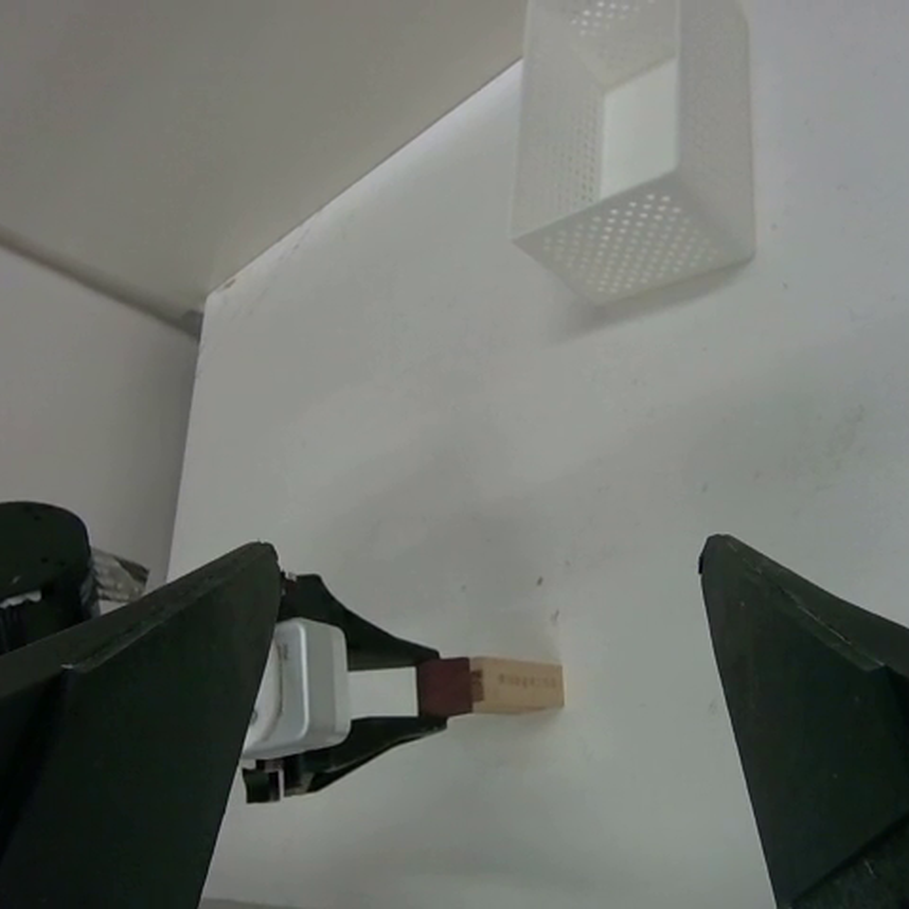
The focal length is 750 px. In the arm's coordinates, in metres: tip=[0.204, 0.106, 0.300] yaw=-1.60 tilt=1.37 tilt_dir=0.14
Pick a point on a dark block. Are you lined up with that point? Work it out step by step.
Dark block: pixel (449, 688)
Spot straight below the gripper: (898, 691)
Gap right in the picture ≈ -0.199 m
Gap up in the picture ≈ 0.012 m
Picture right, in the arm's axes = (cos(yaw), sin(yaw)) = (cos(-1.60), sin(-1.60)) = (-0.029, -1.000)
Picture up, in the arm's axes = (-sin(yaw), cos(yaw)) = (1.000, -0.029)
Move = gap right × picture right + gap up × picture up = -0.199 × (-0.029, -1.000) + 0.012 × (1.000, -0.029) = (0.018, 0.199) m
Goal = tip + move = (0.204, 0.106) + (0.018, 0.199) = (0.222, 0.305) m
Distance to move = √(0.018² + 0.199²) = 0.200 m
Lined up (within 0.02 m)? 0.200 ≥ 0.02, so no
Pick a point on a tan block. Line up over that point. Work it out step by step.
Tan block: pixel (521, 688)
Spot straight below the gripper: (898, 691)
Gap right in the picture ≈ -0.192 m
Gap up in the picture ≈ 0.016 m
Picture right, in the arm's axes = (cos(yaw), sin(yaw)) = (cos(-1.60), sin(-1.60)) = (-0.029, -1.000)
Picture up, in the arm's axes = (-sin(yaw), cos(yaw)) = (1.000, -0.029)
Move = gap right × picture right + gap up × picture up = -0.192 × (-0.029, -1.000) + 0.016 × (1.000, -0.029) = (0.022, 0.192) m
Goal = tip + move = (0.204, 0.106) + (0.022, 0.192) = (0.226, 0.298) m
Distance to move = √(0.022² + 0.192²) = 0.193 m
Already lined up (within 0.02 m)? 0.193 ≥ 0.02, so no
